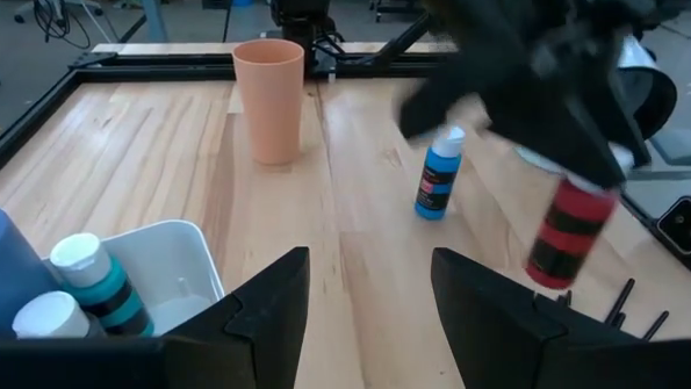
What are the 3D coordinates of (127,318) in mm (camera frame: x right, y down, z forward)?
(-136, 77, 228)

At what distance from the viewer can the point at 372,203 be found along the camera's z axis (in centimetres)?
41.6

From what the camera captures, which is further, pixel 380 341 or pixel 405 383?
pixel 380 341

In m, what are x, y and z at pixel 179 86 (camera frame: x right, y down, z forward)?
(-0.275, -0.179, 0.618)

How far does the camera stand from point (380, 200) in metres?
0.422

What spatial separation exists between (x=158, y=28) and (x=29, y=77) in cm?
115.5

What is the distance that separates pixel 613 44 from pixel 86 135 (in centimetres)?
57.3

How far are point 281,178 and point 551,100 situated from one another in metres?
0.313

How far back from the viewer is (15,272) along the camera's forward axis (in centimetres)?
17.2

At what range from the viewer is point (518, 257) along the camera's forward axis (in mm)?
366

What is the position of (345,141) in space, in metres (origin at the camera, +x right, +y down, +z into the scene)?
(0.000, -0.072, 0.513)

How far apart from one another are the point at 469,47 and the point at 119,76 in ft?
2.113

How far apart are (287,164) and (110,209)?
199mm

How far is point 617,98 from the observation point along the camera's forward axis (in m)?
0.204

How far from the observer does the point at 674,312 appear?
0.325 m

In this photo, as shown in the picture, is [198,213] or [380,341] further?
[198,213]

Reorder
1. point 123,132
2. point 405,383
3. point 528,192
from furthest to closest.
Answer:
point 123,132 > point 528,192 > point 405,383

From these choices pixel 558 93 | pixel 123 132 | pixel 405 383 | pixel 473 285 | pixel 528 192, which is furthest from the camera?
pixel 123 132

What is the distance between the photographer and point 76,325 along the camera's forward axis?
18.4cm

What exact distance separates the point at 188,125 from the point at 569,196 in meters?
0.478

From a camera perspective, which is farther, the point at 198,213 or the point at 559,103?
the point at 198,213

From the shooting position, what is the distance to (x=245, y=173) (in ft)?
1.471

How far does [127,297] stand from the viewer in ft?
0.736
